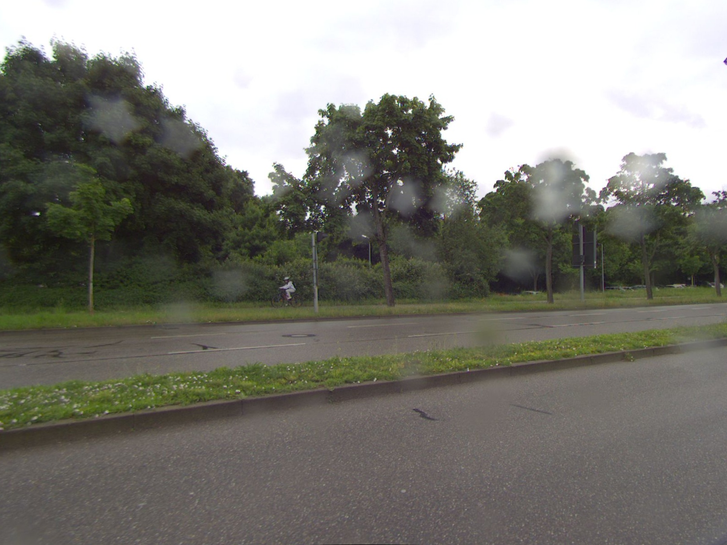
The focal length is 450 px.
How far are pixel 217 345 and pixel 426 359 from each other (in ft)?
17.0

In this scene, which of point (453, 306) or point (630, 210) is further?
point (630, 210)

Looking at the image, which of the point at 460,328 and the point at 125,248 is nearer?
the point at 460,328

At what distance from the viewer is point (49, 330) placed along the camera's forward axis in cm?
1384

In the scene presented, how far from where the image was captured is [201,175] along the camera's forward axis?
24011 mm

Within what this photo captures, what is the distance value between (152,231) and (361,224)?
34.2 ft

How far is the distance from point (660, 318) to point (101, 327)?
54.6 ft

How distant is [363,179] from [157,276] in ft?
40.2

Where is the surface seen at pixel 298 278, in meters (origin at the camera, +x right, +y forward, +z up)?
(-3.79, 26.23, -0.33)

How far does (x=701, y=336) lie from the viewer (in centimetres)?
989

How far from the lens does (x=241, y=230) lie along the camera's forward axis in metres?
37.3

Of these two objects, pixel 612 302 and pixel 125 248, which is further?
pixel 612 302

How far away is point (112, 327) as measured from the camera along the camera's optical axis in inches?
577

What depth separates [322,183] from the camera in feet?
70.7

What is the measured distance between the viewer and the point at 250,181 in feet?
148

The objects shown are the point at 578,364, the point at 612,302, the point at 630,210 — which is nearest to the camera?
the point at 578,364

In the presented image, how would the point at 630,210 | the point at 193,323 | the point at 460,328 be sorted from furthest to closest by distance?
the point at 630,210 > the point at 193,323 > the point at 460,328

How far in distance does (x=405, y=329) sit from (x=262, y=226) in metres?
27.1

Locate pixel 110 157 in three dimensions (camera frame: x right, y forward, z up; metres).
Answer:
(-11.24, 20.04, 4.92)

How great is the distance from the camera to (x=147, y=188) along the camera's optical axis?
76.8ft

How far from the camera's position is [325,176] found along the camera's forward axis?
22.1 metres

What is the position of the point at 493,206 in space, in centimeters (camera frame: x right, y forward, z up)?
(786, 2699, 385)

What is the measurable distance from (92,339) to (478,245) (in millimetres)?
29684
